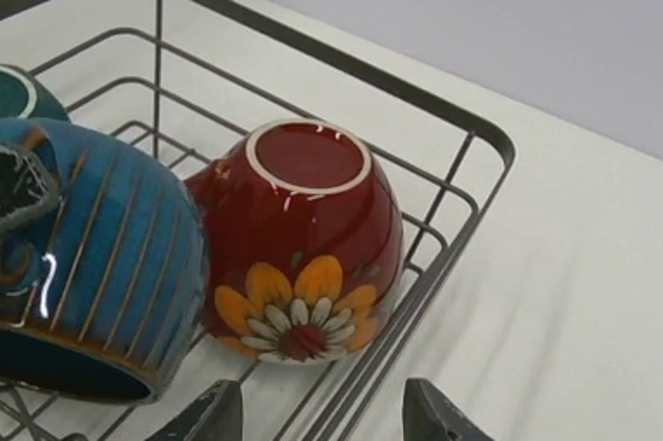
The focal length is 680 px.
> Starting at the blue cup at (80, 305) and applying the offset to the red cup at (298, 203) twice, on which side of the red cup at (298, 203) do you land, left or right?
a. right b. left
a
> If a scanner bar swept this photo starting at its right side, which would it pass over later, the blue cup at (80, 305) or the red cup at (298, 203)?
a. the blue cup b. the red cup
a
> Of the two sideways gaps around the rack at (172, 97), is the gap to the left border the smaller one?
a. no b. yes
b
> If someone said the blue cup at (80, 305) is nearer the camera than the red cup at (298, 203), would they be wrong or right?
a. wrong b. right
b
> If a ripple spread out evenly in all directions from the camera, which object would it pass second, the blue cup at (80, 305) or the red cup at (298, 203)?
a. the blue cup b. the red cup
b
